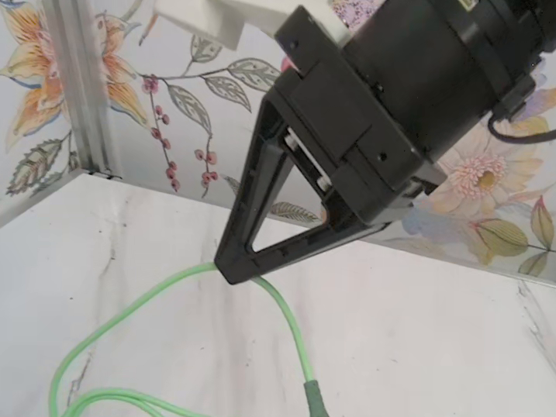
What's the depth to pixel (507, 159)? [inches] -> The range from the camera to pixel (507, 159) is 23.1 inches.
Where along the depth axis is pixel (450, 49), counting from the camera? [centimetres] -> Pixel (450, 49) appears at a camera distance of 17.7 centimetres.
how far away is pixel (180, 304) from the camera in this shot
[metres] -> The distance from the camera to pixel (180, 304) is 0.509 metres.
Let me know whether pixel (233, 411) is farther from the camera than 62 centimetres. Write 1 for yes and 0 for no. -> 0
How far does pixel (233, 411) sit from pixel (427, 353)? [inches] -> A straight line from pixel (427, 353) to pixel (233, 411) would be 7.1 inches long.
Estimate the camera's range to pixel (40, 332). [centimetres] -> Seen from the camera, pixel (40, 332) lies at a depth of 47.5 centimetres.
